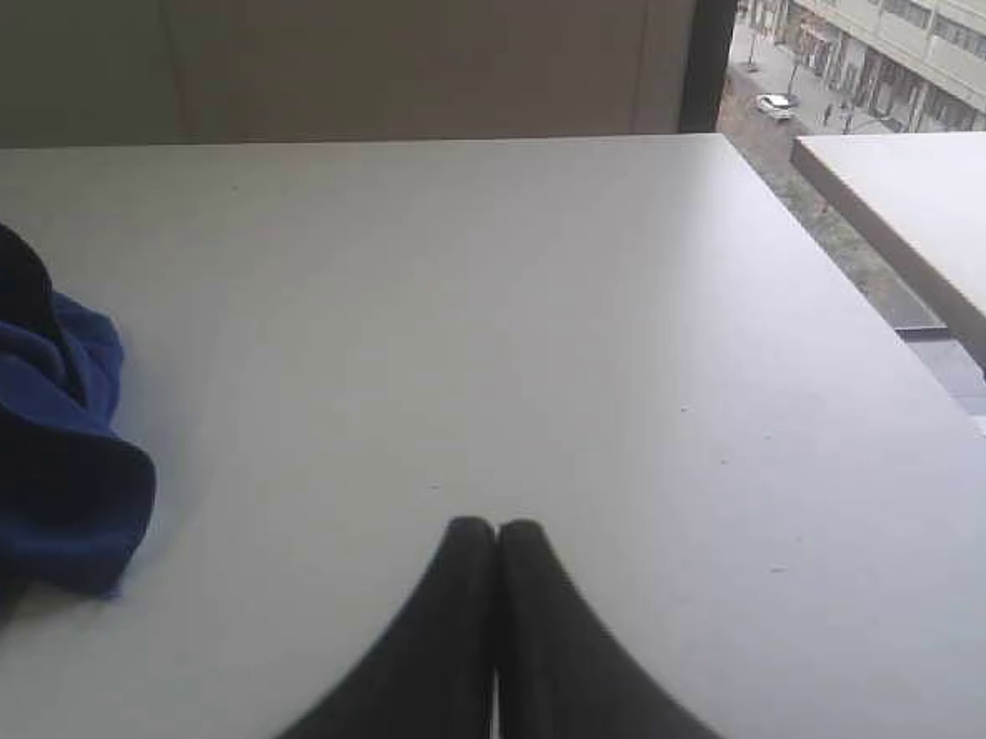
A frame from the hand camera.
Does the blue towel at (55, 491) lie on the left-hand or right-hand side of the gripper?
Left
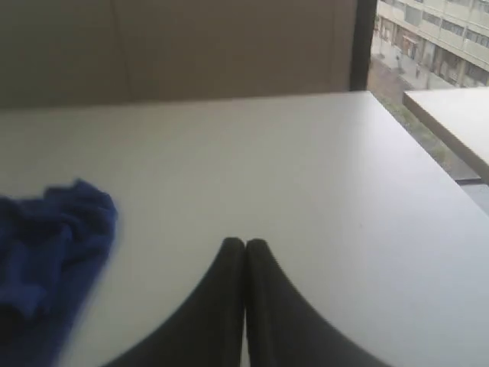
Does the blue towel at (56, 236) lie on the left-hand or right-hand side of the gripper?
Left
